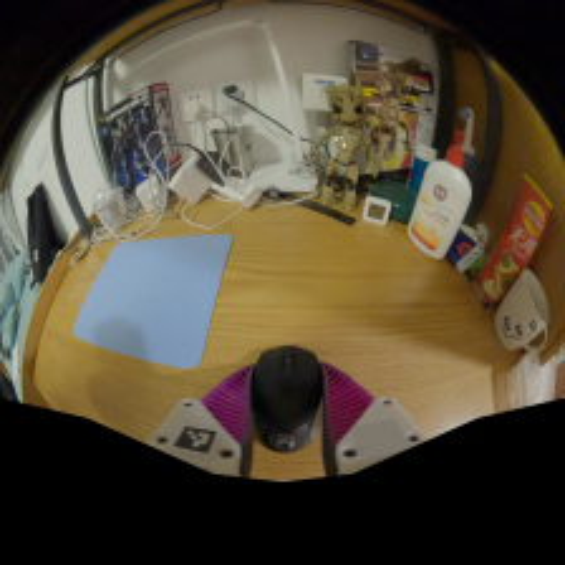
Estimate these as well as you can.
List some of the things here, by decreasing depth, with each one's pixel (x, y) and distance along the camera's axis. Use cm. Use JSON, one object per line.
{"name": "white power adapter", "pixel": [150, 192], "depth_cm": 39.0}
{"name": "white power adapter", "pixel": [187, 182], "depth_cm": 37.0}
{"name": "small white square clock", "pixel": [377, 210], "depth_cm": 32.9}
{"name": "blue bottle", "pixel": [425, 157], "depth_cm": 31.7}
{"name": "gold robot figurine", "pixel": [346, 102], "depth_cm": 26.5}
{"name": "blue mouse pad", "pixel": [152, 298], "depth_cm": 26.1}
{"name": "white pump bottle", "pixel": [445, 198], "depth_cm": 21.7}

